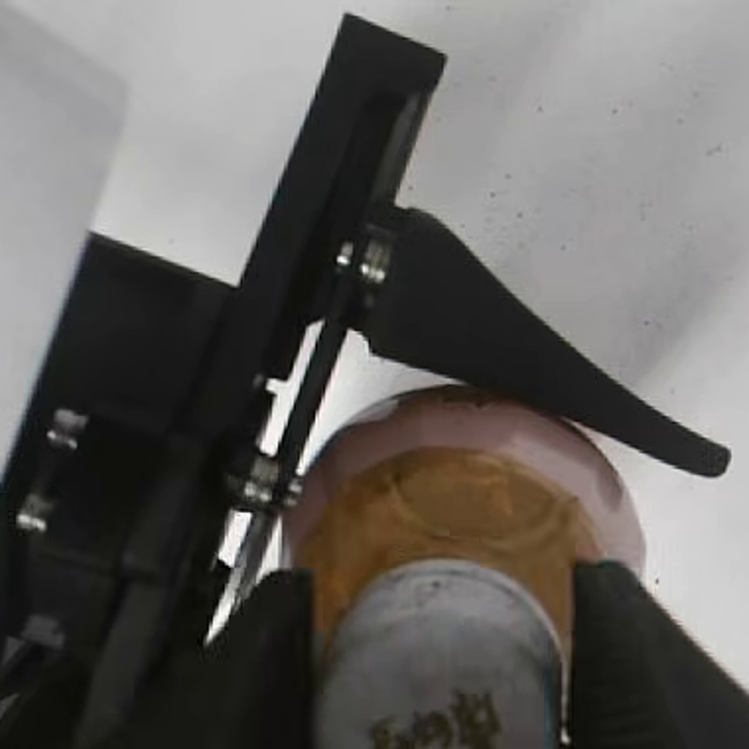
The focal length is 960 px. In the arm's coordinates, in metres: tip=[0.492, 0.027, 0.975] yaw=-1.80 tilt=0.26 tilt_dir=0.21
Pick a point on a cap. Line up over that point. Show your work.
Cap: at (440, 728)
Going straight down, the gripper lands at: (445, 638)
Offset right in the picture ~ 0.001 m
Offset up in the picture ~ -0.004 m
Picture right, in the arm's axes = (cos(yaw), sin(yaw)) = (cos(-1.80), sin(-1.80)) = (-0.227, -0.974)
Picture up, in the arm's axes = (-sin(yaw), cos(yaw)) = (0.974, -0.227)
Move = offset right * picture right + offset up * picture up = 0.001 * (-0.227, -0.974) + (-0.004) * (0.974, -0.227) = (-0.004, 0.000) m
New position = tip + move = (0.492, 0.027) + (-0.004, 0.000) = (0.488, 0.027) m
Length of the move = sqrt((-0.004)**2 + 0.000**2) = 0.004 m
Lined up before moving (within 0.02 m)? 0.004 < 0.02, so yes
